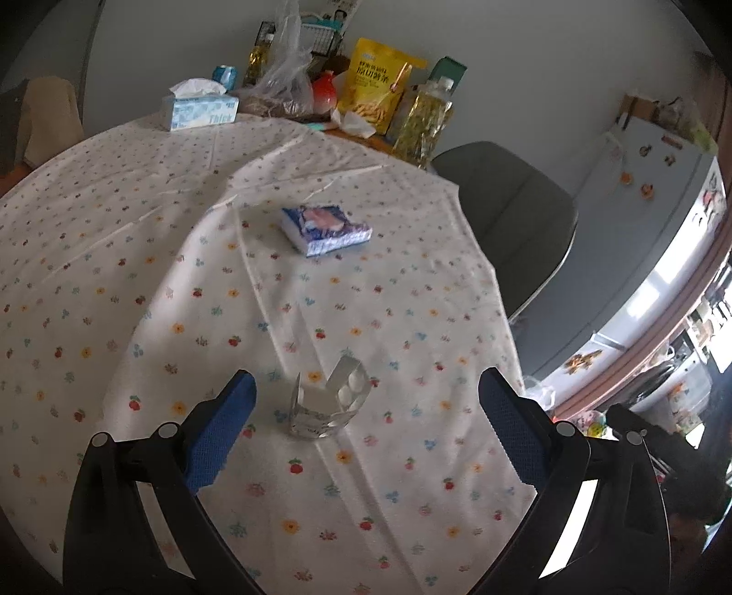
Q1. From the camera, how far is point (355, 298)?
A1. About 218 mm

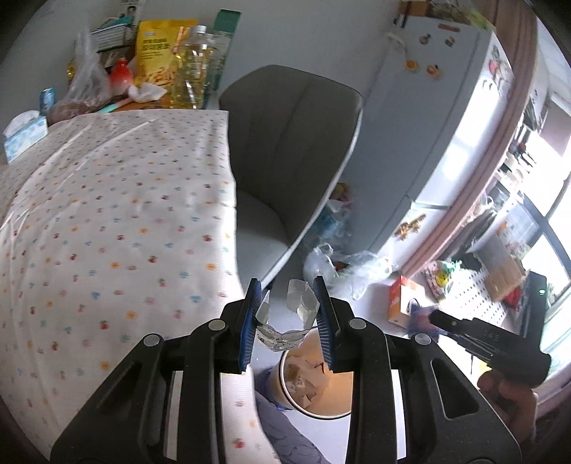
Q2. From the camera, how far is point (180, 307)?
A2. About 144 mm

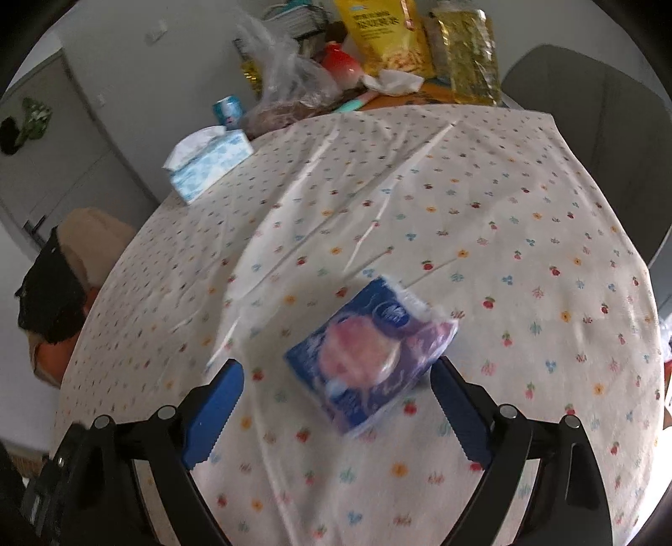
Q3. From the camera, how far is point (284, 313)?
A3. About 166 mm

